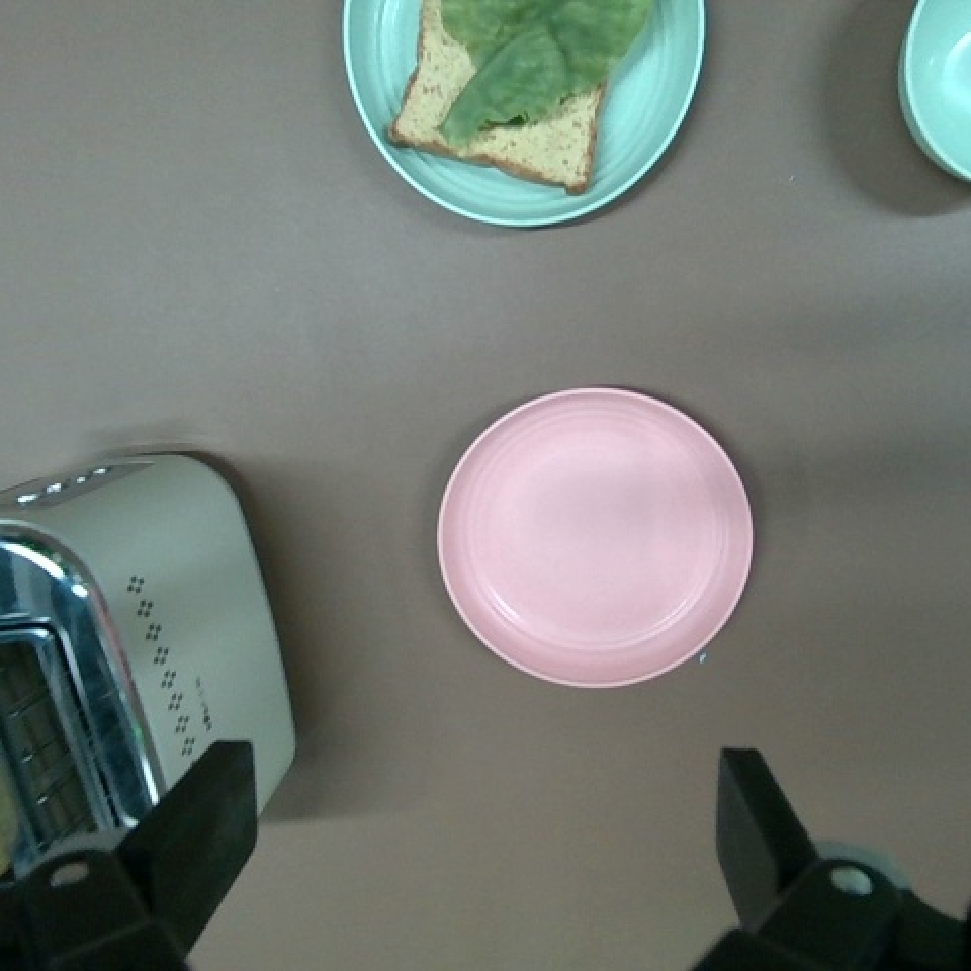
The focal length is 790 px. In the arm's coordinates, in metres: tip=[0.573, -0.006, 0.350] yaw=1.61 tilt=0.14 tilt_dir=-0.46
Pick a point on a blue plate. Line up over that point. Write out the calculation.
Blue plate: pixel (650, 85)
Going straight down, the gripper lands at: (559, 475)
Gap right in the image ≈ 0.055 m
Gap up in the image ≈ 0.228 m
Image right, in the arm's axes = (cos(yaw), sin(yaw)) = (cos(1.61), sin(1.61)) = (-0.039, 0.999)
Image up, in the arm's axes = (-sin(yaw), cos(yaw)) = (-0.999, -0.039)
Move = gap right × image right + gap up × image up = 0.055 × (-0.039, 0.999) + 0.228 × (-0.999, -0.039) = (-0.230, 0.046) m
New position = tip + move = (0.573, -0.006) + (-0.230, 0.046) = (0.343, 0.040) m
Distance to move = √((-0.230)² + 0.046²) = 0.235 m
Lined up before moving (within 0.02 m)? 0.235 ≥ 0.02, so no
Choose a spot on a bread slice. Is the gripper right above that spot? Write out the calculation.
Bread slice: pixel (553, 150)
Going straight down, the gripper lands at: (559, 475)
Gap right in the image ≈ -0.001 m
Gap up in the image ≈ 0.191 m
Image right, in the arm's axes = (cos(yaw), sin(yaw)) = (cos(1.61), sin(1.61)) = (-0.039, 0.999)
Image up, in the arm's axes = (-sin(yaw), cos(yaw)) = (-0.999, -0.039)
Move = gap right × image right + gap up × image up = -0.001 × (-0.039, 0.999) + 0.191 × (-0.999, -0.039) = (-0.191, -0.008) m
New position = tip + move = (0.573, -0.006) + (-0.191, -0.008) = (0.382, -0.014) m
Distance to move = √((-0.191)² + (-0.008)²) = 0.191 m
Lined up (within 0.02 m)? 0.191 ≥ 0.02, so no
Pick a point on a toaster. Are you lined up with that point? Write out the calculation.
Toaster: pixel (90, 607)
Going straight down, the gripper lands at: (559, 475)
Gap right in the image ≈ -0.211 m
Gap up in the image ≈ -0.029 m
Image right, in the arm's axes = (cos(yaw), sin(yaw)) = (cos(1.61), sin(1.61)) = (-0.039, 0.999)
Image up, in the arm's axes = (-sin(yaw), cos(yaw)) = (-0.999, -0.039)
Move = gap right × image right + gap up × image up = -0.211 × (-0.039, 0.999) + (-0.029) × (-0.999, -0.039) = (0.037, -0.210) m
New position = tip + move = (0.573, -0.006) + (0.037, -0.210) = (0.610, -0.216) m
Distance to move = √(0.037² + (-0.210)²) = 0.213 m
Lined up (within 0.02 m)? 0.213 ≥ 0.02, so no
